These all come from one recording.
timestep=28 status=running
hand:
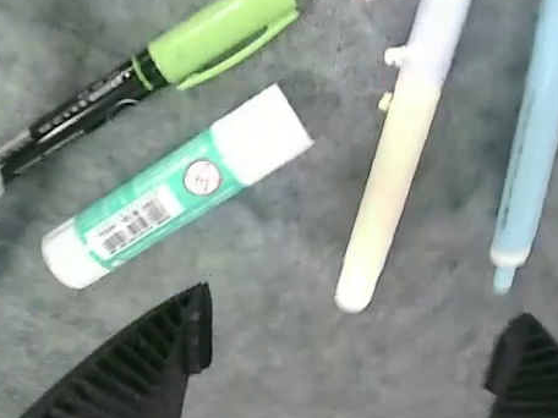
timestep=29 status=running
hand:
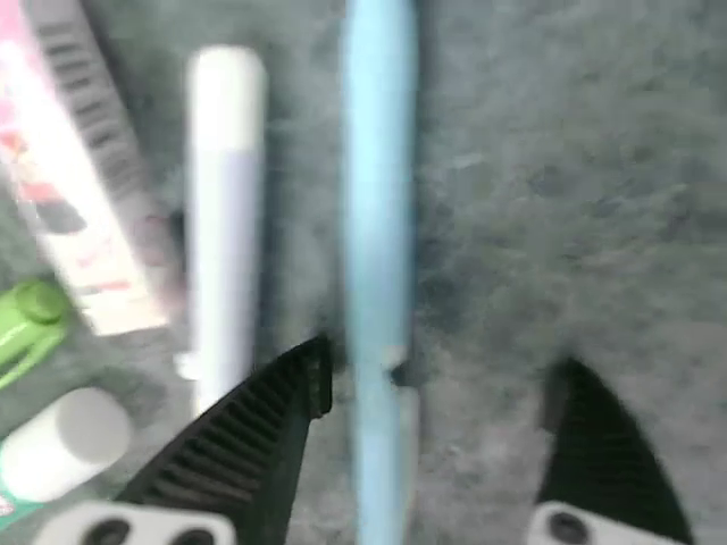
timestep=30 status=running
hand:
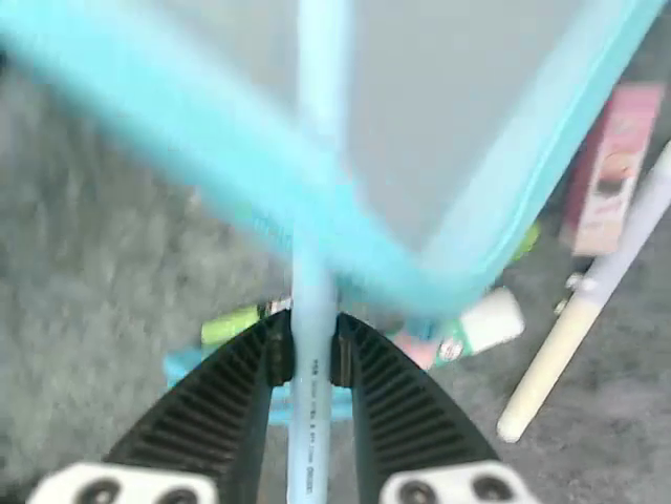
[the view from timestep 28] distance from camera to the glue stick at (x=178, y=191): 150 millimetres
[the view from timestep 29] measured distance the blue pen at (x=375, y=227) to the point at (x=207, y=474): 52 millimetres
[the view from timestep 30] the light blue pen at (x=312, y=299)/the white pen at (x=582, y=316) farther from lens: the white pen
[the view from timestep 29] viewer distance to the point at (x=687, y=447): 120 millimetres
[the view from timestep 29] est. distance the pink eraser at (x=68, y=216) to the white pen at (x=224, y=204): 27 millimetres
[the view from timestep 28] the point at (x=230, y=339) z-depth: 189 millimetres
